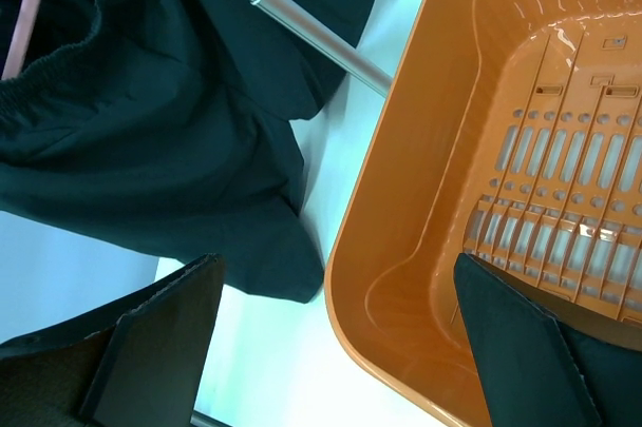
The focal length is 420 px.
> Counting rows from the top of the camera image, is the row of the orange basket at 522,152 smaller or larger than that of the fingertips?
smaller
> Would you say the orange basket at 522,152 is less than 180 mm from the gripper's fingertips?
no
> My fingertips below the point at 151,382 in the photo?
no
